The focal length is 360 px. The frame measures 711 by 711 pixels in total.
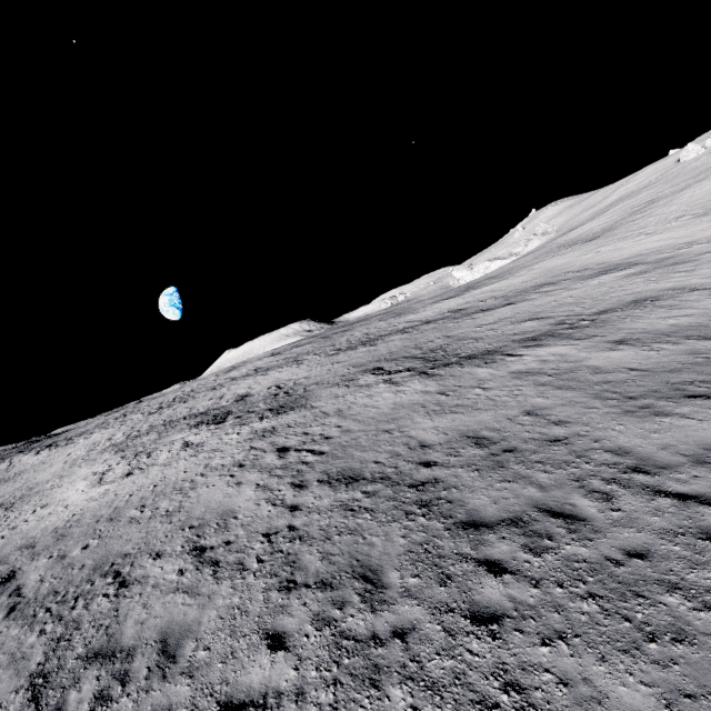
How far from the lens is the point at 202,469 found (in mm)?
16188

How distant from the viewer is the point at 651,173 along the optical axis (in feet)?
243

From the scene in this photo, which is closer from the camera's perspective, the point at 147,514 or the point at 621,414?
the point at 621,414

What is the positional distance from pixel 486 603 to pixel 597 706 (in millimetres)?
1789

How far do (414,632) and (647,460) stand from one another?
647cm

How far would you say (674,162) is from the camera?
230ft

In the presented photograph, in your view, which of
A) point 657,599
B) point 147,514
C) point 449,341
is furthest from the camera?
point 449,341

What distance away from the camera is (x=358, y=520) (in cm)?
895

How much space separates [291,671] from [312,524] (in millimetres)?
3665

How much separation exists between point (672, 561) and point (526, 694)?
3.26m

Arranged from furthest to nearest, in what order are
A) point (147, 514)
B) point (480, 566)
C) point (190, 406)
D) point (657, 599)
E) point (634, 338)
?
point (190, 406), point (634, 338), point (147, 514), point (480, 566), point (657, 599)

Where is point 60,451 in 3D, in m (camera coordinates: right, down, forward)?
(-35.88, 11.69, 43.25)

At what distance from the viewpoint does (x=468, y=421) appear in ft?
41.0

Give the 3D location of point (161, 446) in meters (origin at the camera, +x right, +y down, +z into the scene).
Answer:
(-13.30, 6.21, 24.39)

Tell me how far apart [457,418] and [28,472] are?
4528 cm

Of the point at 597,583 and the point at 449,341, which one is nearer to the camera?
the point at 597,583

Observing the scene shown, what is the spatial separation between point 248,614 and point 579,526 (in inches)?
266

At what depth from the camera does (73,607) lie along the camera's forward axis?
9.23 meters

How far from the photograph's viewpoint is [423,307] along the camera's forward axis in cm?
5403

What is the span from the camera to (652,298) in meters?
20.3

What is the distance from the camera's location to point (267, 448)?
1605cm

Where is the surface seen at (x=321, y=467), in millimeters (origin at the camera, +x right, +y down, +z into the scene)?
(-1186, 3909, 12445)

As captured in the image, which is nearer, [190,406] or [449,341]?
[449,341]
